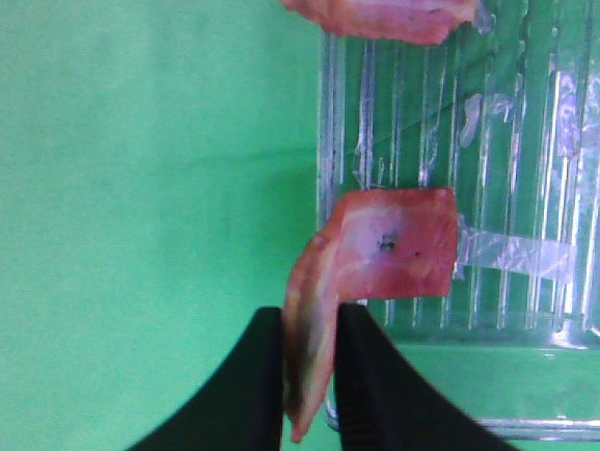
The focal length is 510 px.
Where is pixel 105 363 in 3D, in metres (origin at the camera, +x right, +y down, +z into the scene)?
(-0.081, 0.057, 0.218)

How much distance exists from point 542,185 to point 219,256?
5.01 inches

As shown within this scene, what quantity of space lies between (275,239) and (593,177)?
0.401ft

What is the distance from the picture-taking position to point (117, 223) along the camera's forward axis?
205 mm

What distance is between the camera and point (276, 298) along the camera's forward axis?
209mm

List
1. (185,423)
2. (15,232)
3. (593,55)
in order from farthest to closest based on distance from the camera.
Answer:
(15,232) > (593,55) > (185,423)

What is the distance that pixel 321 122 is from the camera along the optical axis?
0.193 metres

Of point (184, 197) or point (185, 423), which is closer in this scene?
point (185, 423)

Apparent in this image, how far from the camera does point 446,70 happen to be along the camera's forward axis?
0.611ft

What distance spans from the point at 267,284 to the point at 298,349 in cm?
9.8

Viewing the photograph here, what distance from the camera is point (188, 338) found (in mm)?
214

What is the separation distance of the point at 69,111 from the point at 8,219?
0.050 metres

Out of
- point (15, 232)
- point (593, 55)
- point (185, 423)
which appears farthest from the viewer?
point (15, 232)

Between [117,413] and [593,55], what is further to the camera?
[117,413]

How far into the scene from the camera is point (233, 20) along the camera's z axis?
18.6 cm

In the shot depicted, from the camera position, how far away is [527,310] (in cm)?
20.4

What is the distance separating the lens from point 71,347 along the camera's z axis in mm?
217

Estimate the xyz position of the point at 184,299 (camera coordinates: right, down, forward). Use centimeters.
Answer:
(-4.7, 3.0, 21.1)

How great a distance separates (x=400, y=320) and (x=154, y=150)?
0.388 ft

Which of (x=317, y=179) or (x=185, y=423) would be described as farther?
(x=317, y=179)

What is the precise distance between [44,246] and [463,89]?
17.4 centimetres

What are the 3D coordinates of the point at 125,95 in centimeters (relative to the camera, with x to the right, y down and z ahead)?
(-6.6, -4.9, 19.4)

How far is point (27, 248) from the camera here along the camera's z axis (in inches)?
8.23
